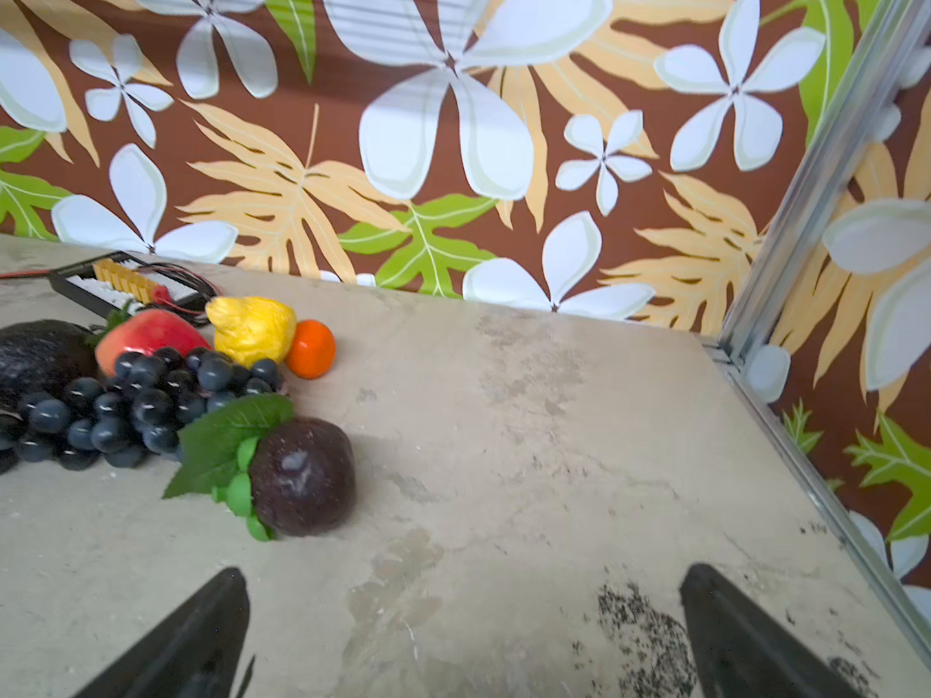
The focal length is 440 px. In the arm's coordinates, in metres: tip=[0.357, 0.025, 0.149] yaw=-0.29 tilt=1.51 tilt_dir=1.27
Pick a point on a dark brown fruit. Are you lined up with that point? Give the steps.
Dark brown fruit: pixel (301, 470)
Where the gripper would land if lowered vertically: below the picture
Offset right in the picture ≈ -0.074 m
Offset up in the picture ≈ 0.103 m
Picture right, in the arm's axes = (cos(yaw), sin(yaw)) = (cos(-0.29), sin(-0.29)) = (0.958, -0.286)
Picture up, in the arm's axes = (-sin(yaw), cos(yaw)) = (0.286, 0.958)
Move = offset right × picture right + offset up × picture up = -0.074 × (0.958, -0.286) + 0.103 × (0.286, 0.958) = (-0.041, 0.120) m
New position = tip + move = (0.357, 0.025) + (-0.041, 0.120) = (0.316, 0.145) m
Distance to move = √((-0.041)² + 0.120²) = 0.127 m
Lined up (within 0.02 m)? 0.127 ≥ 0.02, so no
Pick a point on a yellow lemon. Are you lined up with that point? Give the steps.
Yellow lemon: pixel (253, 322)
Where the gripper would land if lowered vertically: below the picture
Offset right in the picture ≈ -0.138 m
Offset up in the picture ≈ 0.206 m
Picture right, in the arm's axes = (cos(yaw), sin(yaw)) = (cos(-0.29), sin(-0.29)) = (0.958, -0.286)
Picture up, in the arm's axes = (-sin(yaw), cos(yaw)) = (0.286, 0.958)
Move = offset right × picture right + offset up × picture up = -0.138 × (0.958, -0.286) + 0.206 × (0.286, 0.958) = (-0.073, 0.237) m
New position = tip + move = (0.357, 0.025) + (-0.073, 0.237) = (0.284, 0.262) m
Distance to move = √((-0.073)² + 0.237²) = 0.248 m
Lined up (within 0.02 m)? 0.248 ≥ 0.02, so no
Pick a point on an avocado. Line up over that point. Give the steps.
Avocado: pixel (30, 357)
Where the gripper would land if lowered vertically: below the picture
Offset right in the picture ≈ -0.259 m
Offset up in the picture ≈ 0.168 m
Picture right, in the arm's axes = (cos(yaw), sin(yaw)) = (cos(-0.29), sin(-0.29)) = (0.958, -0.286)
Picture up, in the arm's axes = (-sin(yaw), cos(yaw)) = (0.286, 0.958)
Move = offset right × picture right + offset up × picture up = -0.259 × (0.958, -0.286) + 0.168 × (0.286, 0.958) = (-0.200, 0.235) m
New position = tip + move = (0.357, 0.025) + (-0.200, 0.235) = (0.157, 0.260) m
Distance to move = √((-0.200)² + 0.235²) = 0.309 m
Lined up before moving (within 0.02 m)? 0.309 ≥ 0.02, so no
